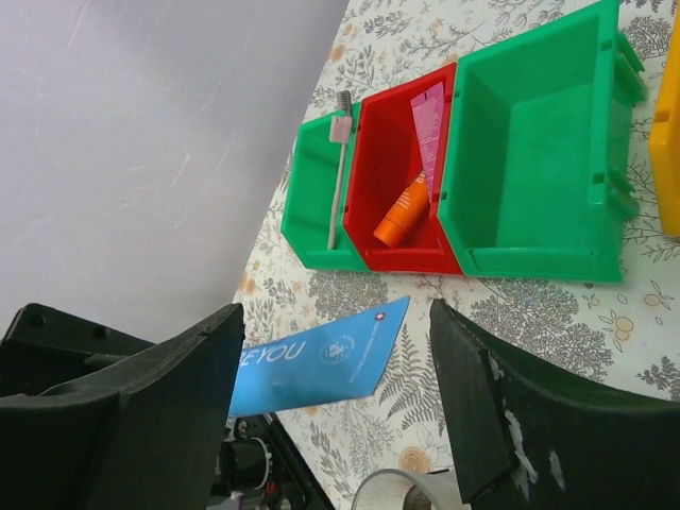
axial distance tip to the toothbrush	31.8 cm
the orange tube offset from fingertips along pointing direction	23.2 cm
